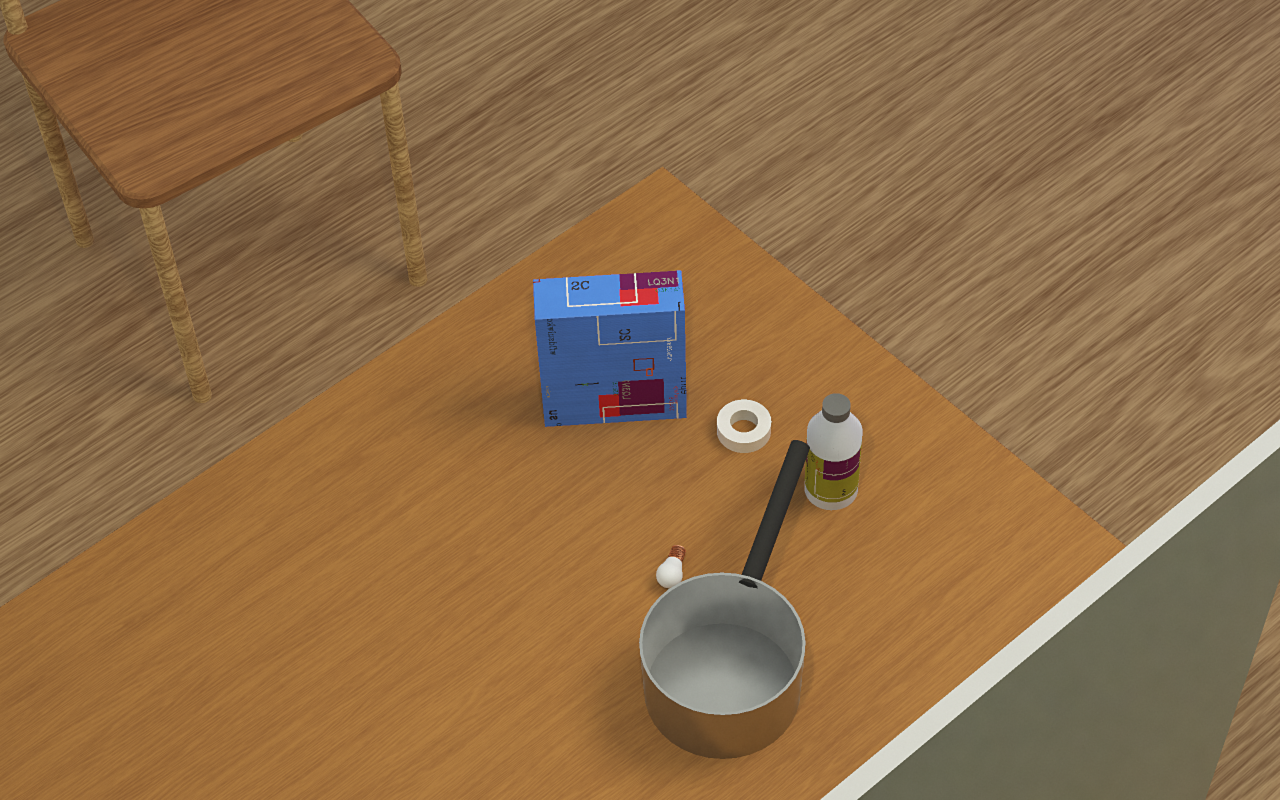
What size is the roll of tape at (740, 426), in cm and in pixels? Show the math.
Physical span ≈ 6.0 cm
Edge pixels: (717, 426), (770, 426)
Apparent span = 770 - 717 = 53 px
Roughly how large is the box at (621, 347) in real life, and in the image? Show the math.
Physical span ≈ 16.0 cm
Edge pixels: (538, 353), (684, 344)
Apparent span = √((684 - 538)² + (353 - 344)²) = 146 px
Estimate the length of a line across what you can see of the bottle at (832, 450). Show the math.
Physical span ≈ 5.4 cm
Edge pixels: (810, 449), (860, 453)
Apparent span = √((860 - 810)² + (453 - 449)²) = 50 px
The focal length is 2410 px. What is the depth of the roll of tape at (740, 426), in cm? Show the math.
Depth = focal length × physical span / apparent span = 2410 × 6.0 / 53 = 272.8 cm
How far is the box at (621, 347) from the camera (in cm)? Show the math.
Depth = focal length × physical span / apparent span = 2410 × 16.0 / 146 = 264.1 cm
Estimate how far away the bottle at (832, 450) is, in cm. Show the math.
Depth = focal length × physical span / apparent span = 2410 × 5.4 / 50 = 260.3 cm
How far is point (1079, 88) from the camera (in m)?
3.938
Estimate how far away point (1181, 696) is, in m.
2.483
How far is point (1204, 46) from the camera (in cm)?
398.9
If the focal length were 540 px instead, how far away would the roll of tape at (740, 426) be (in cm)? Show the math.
Depth = focal length × physical span / apparent span = 540 × 6.0 / 53 = 61.1 cm
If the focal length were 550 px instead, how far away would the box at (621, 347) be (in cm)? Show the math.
Depth = focal length × physical span / apparent span = 550 × 16.0 / 146 = 60.3 cm
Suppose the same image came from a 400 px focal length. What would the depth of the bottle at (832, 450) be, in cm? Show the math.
Depth = focal length × physical span / apparent span = 400 × 5.4 / 50 = 43.2 cm
